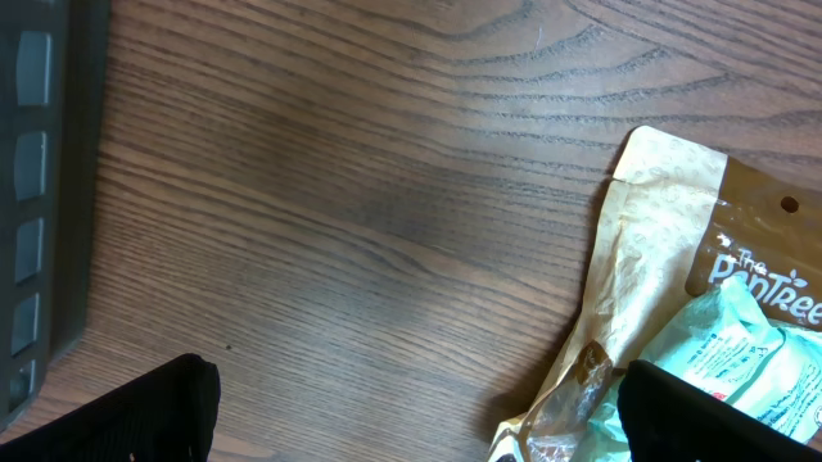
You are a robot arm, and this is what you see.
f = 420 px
approach-axis distance from the gripper tips to the snack bag at (707, 222) - 0.101 m
the snack bag at (707, 222) offset left or right of the fingertips - 0.135 m right
